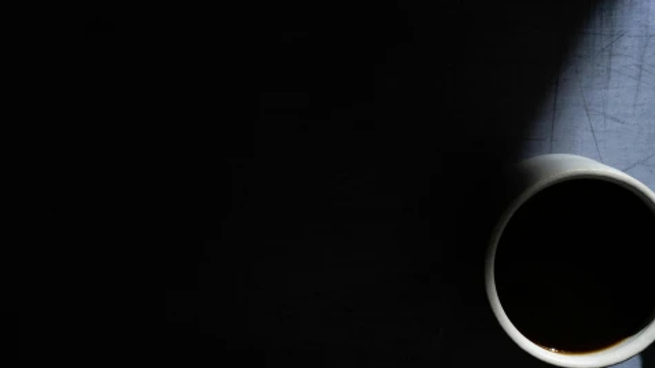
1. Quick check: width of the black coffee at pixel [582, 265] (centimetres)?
7.7 cm
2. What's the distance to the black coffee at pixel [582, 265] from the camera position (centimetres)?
48.2 cm
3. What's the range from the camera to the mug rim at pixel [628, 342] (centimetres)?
47.5 cm
